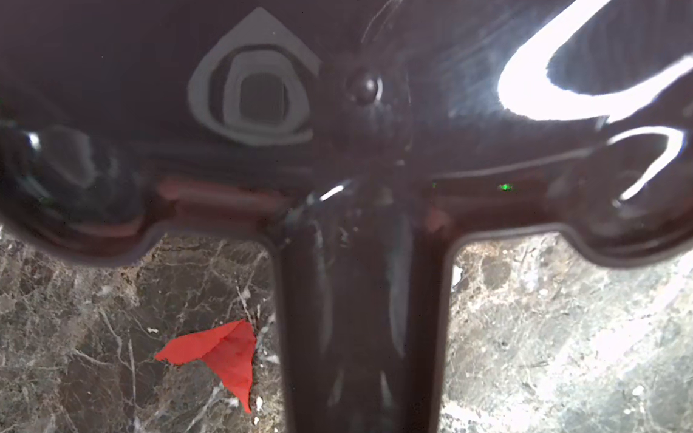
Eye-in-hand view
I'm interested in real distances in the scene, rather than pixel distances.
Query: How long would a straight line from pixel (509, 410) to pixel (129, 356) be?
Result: About 10.7in.
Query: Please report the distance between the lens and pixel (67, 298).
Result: About 13.0in.
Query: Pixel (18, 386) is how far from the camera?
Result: About 13.9in.
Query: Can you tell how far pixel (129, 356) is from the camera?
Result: About 12.3in.
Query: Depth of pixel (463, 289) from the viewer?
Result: About 9.0in.
